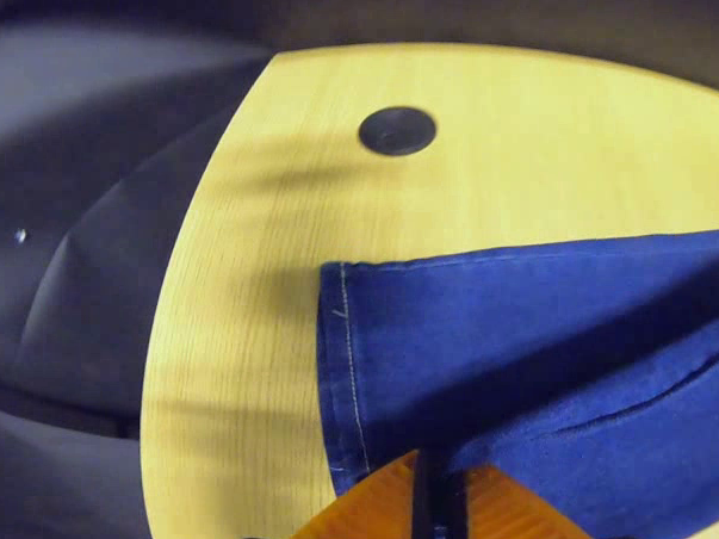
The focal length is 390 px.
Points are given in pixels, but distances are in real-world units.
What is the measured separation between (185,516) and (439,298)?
0.201 m

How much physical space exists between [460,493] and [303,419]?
0.294 ft

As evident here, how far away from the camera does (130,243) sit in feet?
1.148

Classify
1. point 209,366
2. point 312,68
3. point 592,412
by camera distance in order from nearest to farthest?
point 592,412 → point 209,366 → point 312,68

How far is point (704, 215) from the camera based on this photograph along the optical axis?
168 mm

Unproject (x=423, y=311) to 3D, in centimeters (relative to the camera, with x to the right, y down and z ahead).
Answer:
(3.0, 2.3, 17.7)

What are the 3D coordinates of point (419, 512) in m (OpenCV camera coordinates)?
(0.013, 0.078, 0.088)

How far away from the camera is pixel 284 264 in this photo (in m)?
0.205

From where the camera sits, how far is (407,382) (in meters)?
0.164

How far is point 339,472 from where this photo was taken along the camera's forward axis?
0.152 metres

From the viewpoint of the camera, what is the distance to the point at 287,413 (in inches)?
6.69

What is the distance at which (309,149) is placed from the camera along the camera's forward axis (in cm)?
24.0

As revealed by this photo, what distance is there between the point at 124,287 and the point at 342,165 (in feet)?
0.934

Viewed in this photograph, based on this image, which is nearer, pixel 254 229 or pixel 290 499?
pixel 290 499

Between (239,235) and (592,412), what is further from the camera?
(239,235)

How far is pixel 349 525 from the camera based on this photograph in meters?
0.082

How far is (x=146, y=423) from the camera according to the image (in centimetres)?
18.2

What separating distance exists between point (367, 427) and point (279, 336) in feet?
0.218

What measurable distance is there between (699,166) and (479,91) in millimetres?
177

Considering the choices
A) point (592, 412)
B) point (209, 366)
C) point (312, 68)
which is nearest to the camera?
point (592, 412)

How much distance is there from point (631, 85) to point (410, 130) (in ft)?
0.664

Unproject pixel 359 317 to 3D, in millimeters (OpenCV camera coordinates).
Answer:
(0, 26, 182)
